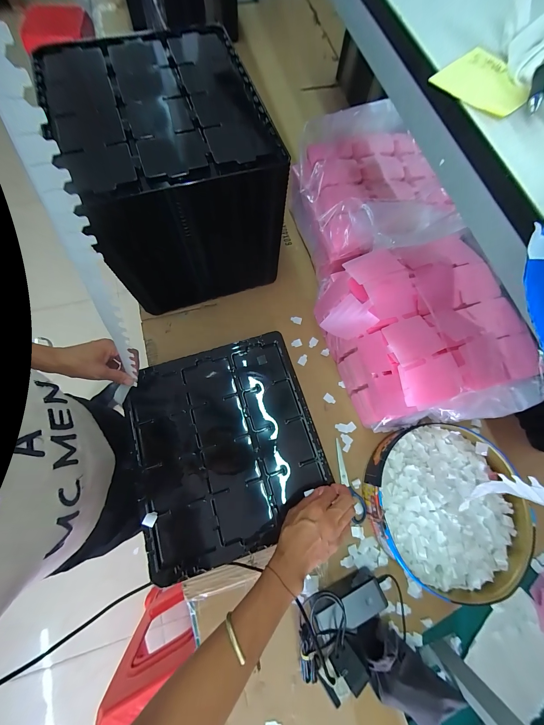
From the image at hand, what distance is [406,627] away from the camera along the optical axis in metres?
0.489

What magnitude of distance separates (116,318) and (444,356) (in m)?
0.516

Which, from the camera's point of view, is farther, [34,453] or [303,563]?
[303,563]

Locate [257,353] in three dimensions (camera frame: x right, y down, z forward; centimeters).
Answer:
(-3.0, -1.9, 54.9)

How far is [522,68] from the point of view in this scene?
0.232 m

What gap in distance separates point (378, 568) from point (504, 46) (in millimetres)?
758

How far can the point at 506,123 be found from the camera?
0.224 meters

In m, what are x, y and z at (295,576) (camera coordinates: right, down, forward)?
(0.032, 0.290, 0.353)

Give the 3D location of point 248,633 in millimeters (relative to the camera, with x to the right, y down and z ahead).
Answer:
(-27, 314, 301)

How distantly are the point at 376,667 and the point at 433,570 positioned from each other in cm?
18.5

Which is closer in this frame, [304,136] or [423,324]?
[423,324]

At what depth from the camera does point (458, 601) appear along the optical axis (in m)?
0.450

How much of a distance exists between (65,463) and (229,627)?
0.272m

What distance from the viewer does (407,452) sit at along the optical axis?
1.819 ft

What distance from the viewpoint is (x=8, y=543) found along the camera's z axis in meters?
0.212

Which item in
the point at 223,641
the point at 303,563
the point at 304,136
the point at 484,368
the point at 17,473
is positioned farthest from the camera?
the point at 304,136

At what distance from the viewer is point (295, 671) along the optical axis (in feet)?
1.536

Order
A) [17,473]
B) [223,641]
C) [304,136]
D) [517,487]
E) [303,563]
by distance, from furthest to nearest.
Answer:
[304,136], [303,563], [223,641], [517,487], [17,473]

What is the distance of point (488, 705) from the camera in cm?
37.9

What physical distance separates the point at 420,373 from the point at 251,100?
1.764ft

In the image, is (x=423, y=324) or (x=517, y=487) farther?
(x=423, y=324)

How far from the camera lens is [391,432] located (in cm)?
58.6

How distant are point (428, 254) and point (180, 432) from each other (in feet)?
2.244
